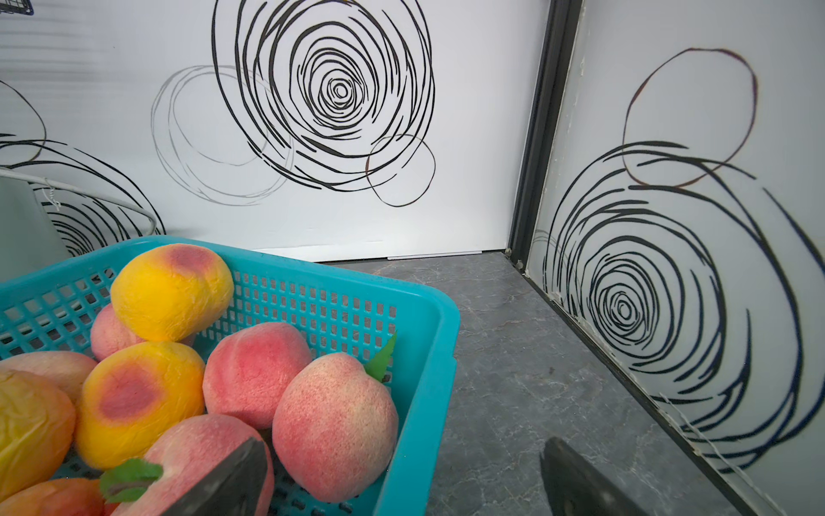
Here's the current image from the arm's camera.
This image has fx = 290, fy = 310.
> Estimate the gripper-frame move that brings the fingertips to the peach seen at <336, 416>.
4.0cm left, 6.3cm down, 4.7cm forward
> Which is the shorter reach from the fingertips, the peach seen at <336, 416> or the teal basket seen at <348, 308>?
The peach
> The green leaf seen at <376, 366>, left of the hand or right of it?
Left
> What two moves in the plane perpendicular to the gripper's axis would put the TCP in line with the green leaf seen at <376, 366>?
2.1cm left, 7.2cm down
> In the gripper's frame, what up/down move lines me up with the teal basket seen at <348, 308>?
5.7cm down
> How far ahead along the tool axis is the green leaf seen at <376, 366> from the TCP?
~9.2cm
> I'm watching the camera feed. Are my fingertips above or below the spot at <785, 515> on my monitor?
Above
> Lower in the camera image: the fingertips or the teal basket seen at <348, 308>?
The fingertips
